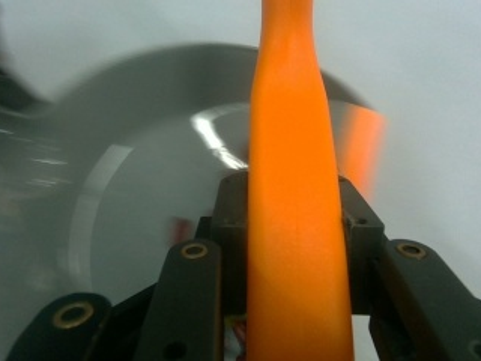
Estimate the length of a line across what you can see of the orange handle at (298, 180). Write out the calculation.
Real span ≈ 2.3 cm
Edges: (248, 180), (338, 180)
Apparent span = 338 - 248 = 90 px
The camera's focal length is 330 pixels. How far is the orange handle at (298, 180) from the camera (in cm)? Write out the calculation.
Distance = focal length · real span / apparent span = 330 · 2.3 / 90 = 8.4 cm
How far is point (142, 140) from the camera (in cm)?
18.8
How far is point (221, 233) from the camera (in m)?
0.077
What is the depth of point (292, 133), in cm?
8.6
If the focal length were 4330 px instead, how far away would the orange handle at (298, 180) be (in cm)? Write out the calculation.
Distance = focal length · real span / apparent span = 4330 · 2.3 / 90 = 110.7 cm
